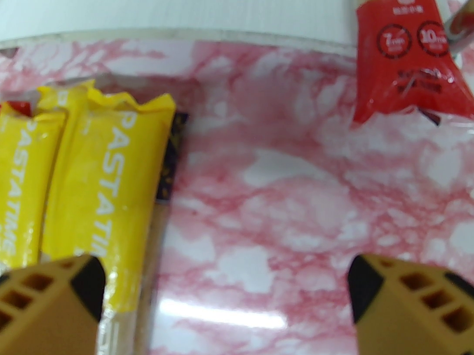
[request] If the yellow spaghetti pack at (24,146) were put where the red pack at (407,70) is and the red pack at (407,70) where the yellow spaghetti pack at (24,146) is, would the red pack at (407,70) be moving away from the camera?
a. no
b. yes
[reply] b.
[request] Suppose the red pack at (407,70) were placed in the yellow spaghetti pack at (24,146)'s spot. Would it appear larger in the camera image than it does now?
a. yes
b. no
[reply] b.
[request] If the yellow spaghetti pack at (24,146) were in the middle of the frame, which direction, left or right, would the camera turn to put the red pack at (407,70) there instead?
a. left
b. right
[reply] b.
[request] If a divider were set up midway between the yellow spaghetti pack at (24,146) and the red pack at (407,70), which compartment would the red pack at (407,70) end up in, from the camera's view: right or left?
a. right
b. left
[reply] a.
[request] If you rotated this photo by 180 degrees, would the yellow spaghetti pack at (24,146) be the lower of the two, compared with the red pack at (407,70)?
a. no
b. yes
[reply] a.
